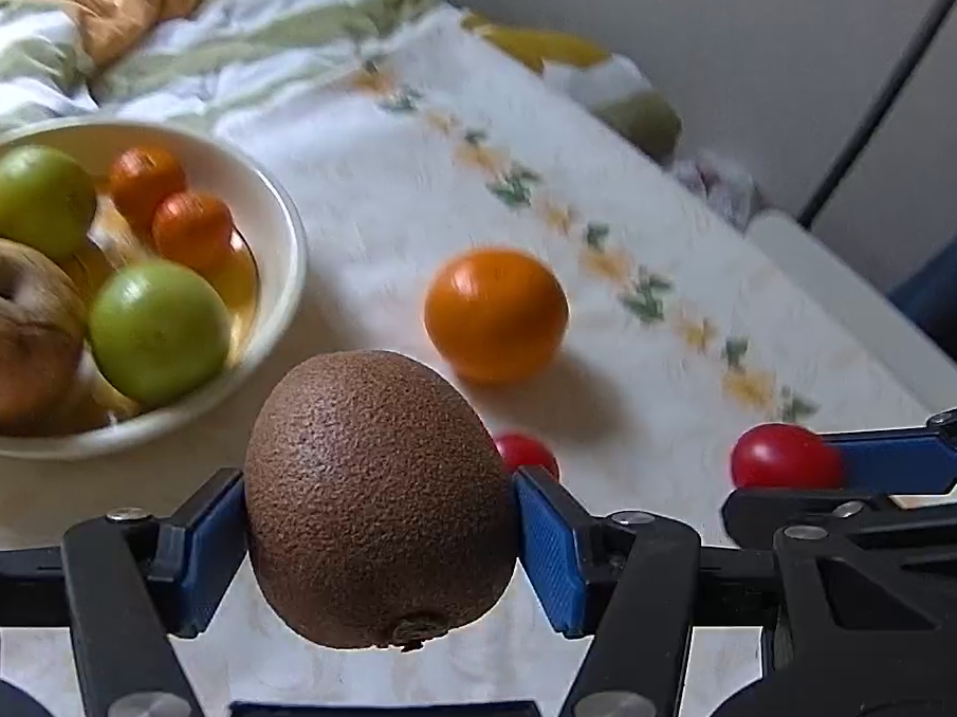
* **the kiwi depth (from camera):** 12.5 cm.
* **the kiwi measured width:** 4.6 cm.
